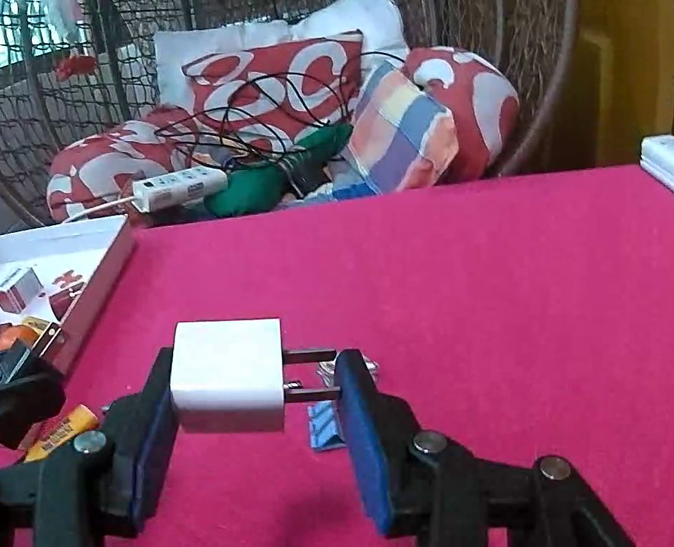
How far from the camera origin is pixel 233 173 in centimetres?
59.6

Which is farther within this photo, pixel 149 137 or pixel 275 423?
pixel 149 137

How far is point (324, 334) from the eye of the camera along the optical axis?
12.79 inches

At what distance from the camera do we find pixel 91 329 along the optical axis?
35.4 centimetres

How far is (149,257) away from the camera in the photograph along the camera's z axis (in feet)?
1.47

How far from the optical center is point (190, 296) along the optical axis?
0.38m

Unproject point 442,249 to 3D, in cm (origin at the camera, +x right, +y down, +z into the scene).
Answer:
(9.6, -2.1, 38.7)

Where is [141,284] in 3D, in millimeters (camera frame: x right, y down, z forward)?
(-194, 12, 405)

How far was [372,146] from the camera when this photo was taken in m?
0.59

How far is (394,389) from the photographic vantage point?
275 mm

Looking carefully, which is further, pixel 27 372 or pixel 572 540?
pixel 27 372

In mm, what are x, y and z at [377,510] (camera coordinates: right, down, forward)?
(9, 45, 75)

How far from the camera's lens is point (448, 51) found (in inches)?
19.73

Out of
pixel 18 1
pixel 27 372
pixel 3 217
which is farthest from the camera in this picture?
pixel 3 217

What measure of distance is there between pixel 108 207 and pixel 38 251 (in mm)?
114

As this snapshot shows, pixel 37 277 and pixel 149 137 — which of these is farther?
pixel 149 137

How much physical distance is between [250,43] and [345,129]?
367 mm

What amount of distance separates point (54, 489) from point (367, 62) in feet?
2.90

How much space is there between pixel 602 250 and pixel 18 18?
967 mm

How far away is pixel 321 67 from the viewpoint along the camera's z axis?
0.80 metres

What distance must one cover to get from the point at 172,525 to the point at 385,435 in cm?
19.1

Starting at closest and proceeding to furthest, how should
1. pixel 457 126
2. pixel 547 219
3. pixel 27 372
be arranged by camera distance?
pixel 27 372
pixel 547 219
pixel 457 126

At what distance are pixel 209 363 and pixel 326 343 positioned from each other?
21.6 cm
